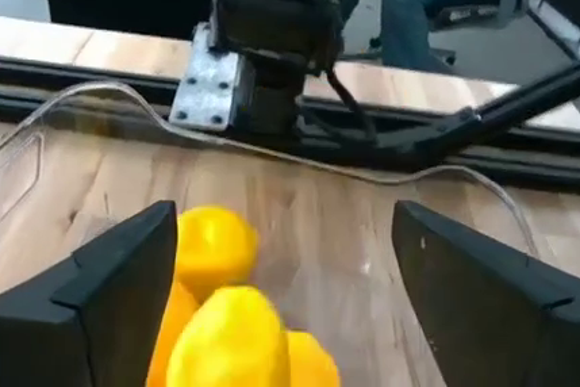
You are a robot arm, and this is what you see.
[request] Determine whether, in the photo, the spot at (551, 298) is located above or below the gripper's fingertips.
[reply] Below
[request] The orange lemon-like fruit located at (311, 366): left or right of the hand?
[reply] Right
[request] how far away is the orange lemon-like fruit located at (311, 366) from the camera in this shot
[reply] 8.1 inches
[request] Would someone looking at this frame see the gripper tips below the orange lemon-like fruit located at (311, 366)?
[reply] No
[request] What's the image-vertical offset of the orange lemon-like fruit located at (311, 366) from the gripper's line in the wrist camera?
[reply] 4.4 inches down
